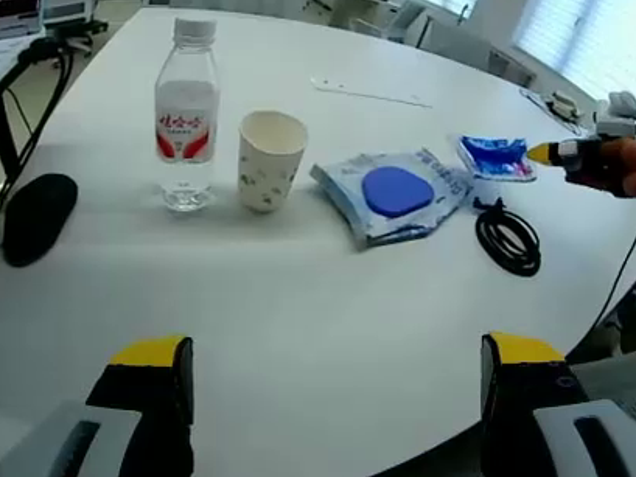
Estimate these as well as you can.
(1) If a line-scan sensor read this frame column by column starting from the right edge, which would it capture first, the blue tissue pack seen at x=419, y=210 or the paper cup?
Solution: The blue tissue pack
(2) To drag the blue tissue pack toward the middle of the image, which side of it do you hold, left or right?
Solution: Left
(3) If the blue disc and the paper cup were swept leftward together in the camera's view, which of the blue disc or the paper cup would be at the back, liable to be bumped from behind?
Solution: The blue disc
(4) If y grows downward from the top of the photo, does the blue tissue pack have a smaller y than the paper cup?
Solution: No
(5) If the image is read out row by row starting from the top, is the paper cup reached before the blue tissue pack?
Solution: Yes
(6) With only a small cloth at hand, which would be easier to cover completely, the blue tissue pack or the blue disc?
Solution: The blue disc
